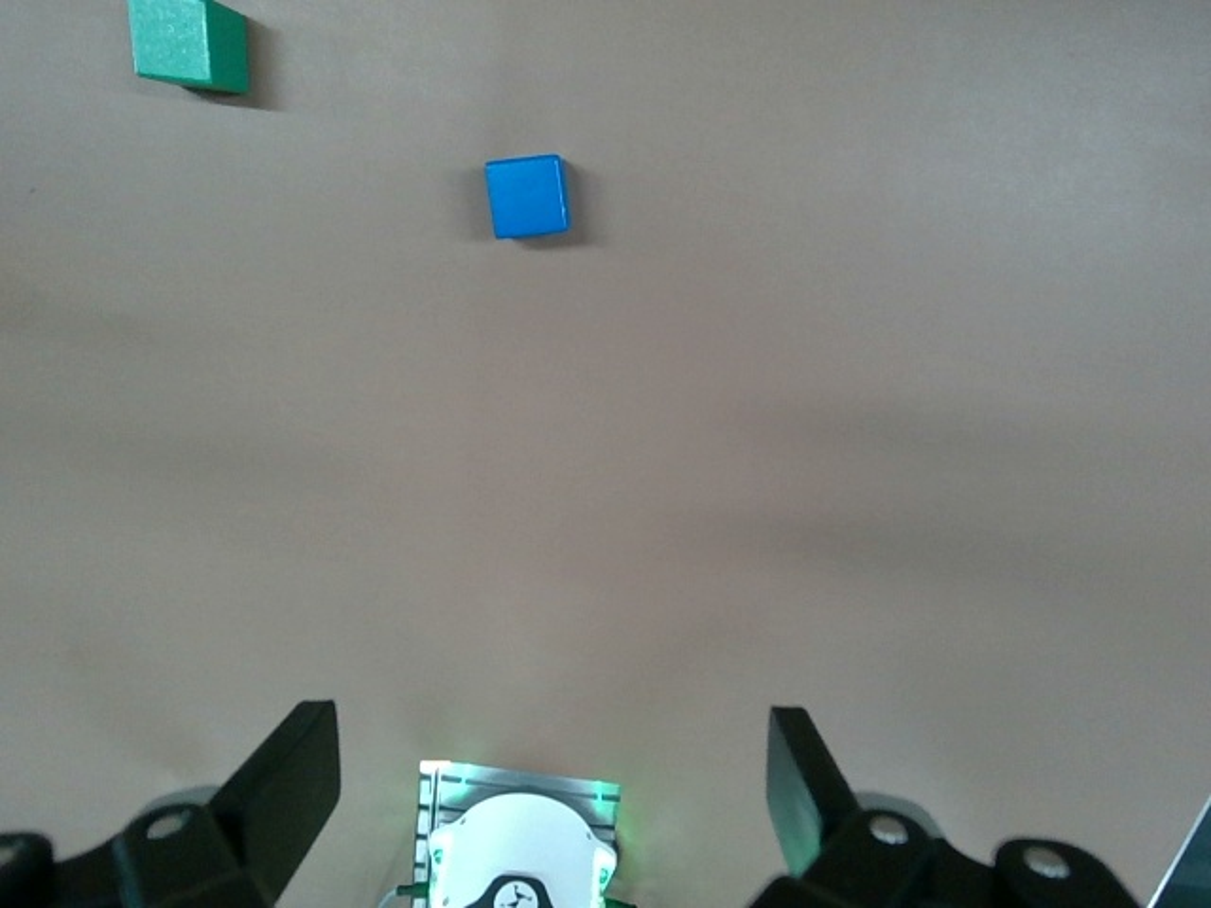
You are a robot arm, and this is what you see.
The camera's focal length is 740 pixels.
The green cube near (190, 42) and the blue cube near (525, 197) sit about 0.227 metres from each other.
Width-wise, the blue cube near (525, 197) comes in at 0.053 metres.
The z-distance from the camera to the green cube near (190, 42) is 0.454 metres.
